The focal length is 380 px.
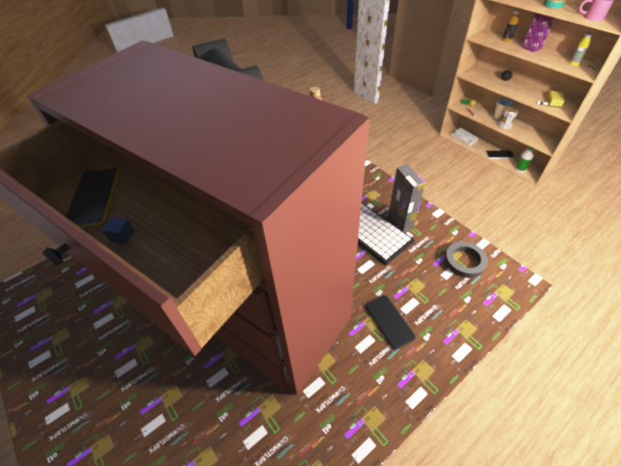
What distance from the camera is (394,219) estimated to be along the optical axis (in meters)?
1.200

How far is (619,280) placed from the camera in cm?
176.6

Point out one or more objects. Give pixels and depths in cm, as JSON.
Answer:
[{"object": "cube", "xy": [118, 230], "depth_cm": 56.6}, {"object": "box", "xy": [406, 197], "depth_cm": 108.2}, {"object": "phone", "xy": [93, 198], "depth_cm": 64.3}]

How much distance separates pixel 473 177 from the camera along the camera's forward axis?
2.246m

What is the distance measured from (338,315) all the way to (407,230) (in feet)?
1.406

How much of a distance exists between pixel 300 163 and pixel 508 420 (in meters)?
1.426

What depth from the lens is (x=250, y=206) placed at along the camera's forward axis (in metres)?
0.427

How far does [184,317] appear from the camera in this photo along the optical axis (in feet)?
1.362

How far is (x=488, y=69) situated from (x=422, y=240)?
1.608 meters

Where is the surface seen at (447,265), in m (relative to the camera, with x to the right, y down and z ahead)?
(0.392, 0.094, 1.085)

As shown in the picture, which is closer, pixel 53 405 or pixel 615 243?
pixel 53 405

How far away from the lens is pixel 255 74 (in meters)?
0.965

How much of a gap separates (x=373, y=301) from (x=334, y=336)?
6.08 inches

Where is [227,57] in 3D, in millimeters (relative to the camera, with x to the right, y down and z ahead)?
(-246, -518, 1102)

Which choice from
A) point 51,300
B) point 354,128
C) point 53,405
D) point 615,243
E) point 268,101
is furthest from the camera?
point 615,243

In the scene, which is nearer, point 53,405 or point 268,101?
point 268,101

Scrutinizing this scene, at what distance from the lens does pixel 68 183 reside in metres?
0.683

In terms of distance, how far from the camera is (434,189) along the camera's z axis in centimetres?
219.0
